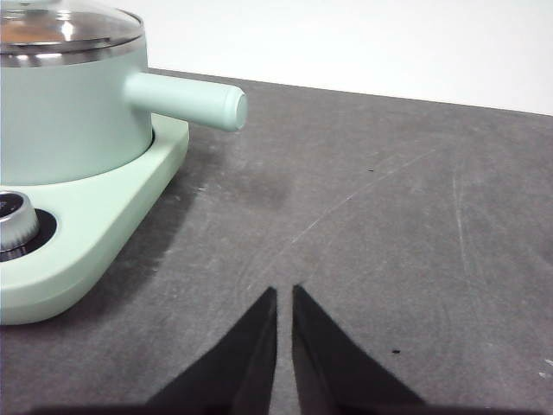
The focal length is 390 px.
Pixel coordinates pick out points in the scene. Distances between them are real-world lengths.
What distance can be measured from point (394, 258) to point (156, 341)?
0.195m

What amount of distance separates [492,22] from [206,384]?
735 millimetres

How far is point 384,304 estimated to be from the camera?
28.3 cm

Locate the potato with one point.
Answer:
[27,30]

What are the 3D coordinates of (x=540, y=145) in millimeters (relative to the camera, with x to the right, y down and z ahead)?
(375, -88, 571)

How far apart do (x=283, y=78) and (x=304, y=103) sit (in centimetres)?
10.4

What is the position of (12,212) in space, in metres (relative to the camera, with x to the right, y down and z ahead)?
(-0.148, 0.003, 0.213)

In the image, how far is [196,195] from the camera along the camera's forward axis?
378 mm

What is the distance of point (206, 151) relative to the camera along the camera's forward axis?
0.458 metres

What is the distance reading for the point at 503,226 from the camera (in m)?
0.384

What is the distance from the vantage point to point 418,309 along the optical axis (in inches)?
11.10

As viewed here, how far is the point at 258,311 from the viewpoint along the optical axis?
10.2 cm

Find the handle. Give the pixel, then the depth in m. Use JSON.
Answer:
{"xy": [186, 98], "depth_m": 0.272}

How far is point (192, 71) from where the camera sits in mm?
716

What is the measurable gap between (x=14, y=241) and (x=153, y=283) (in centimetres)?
9.2

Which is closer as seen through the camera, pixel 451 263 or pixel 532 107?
pixel 451 263

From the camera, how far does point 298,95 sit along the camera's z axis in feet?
2.169

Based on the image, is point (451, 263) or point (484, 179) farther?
point (484, 179)

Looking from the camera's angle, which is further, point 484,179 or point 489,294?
point 484,179
